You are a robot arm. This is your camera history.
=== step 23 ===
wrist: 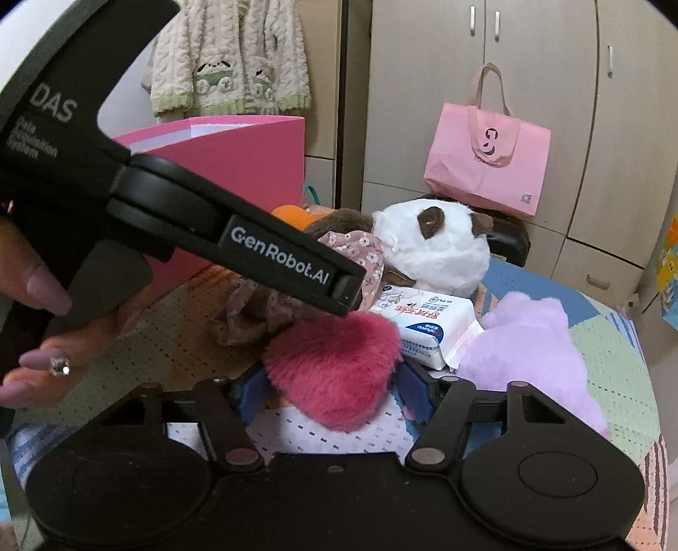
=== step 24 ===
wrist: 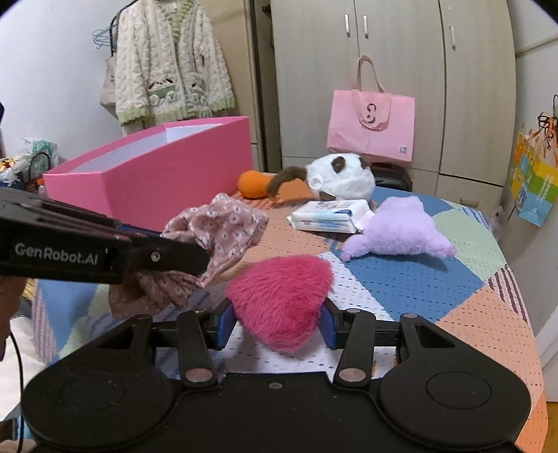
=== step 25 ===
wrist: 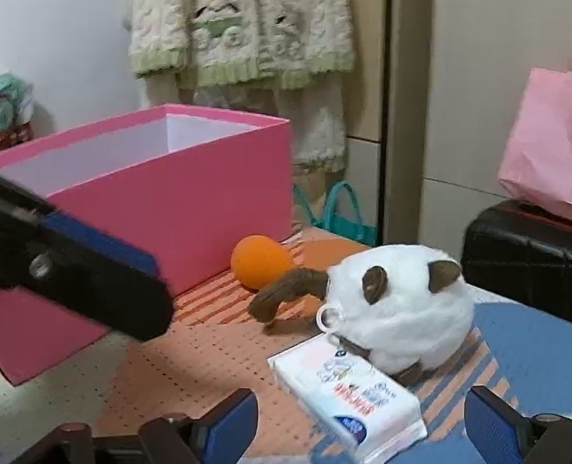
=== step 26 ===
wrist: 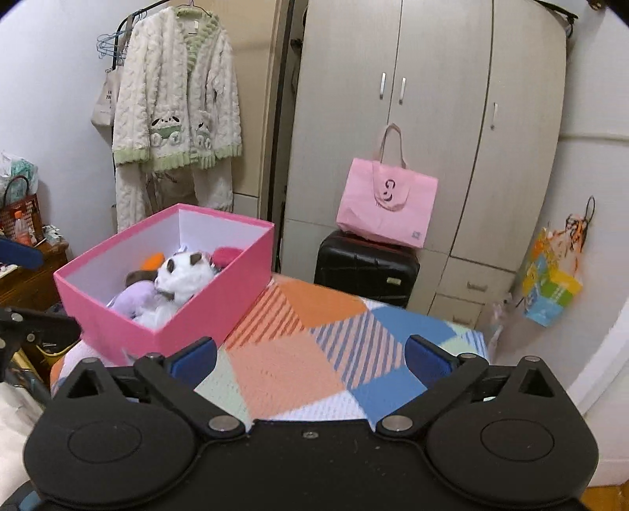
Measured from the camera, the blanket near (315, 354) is 38 cm away.
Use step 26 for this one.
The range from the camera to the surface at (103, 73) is 92 cm.
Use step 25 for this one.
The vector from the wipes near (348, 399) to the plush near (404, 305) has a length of 6 cm.
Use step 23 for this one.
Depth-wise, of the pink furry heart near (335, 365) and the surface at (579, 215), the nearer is the pink furry heart near (335, 365).
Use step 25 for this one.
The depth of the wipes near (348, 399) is 22 cm.
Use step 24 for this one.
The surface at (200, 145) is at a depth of 30 cm.
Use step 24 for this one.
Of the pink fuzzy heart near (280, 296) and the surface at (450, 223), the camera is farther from the surface at (450, 223).
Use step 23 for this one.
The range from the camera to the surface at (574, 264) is 80 cm.
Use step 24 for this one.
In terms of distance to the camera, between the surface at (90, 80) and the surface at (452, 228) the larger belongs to the surface at (90, 80).
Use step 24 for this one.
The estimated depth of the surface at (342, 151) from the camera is 88 cm.
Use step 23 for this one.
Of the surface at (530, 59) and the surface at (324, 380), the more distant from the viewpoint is the surface at (530, 59).
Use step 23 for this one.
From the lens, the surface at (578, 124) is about 59 cm away.
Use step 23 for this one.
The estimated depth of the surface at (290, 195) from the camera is 33 cm.
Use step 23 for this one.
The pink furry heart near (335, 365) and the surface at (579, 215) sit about 99 cm from each other.
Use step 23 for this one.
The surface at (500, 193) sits 69 cm from the camera.
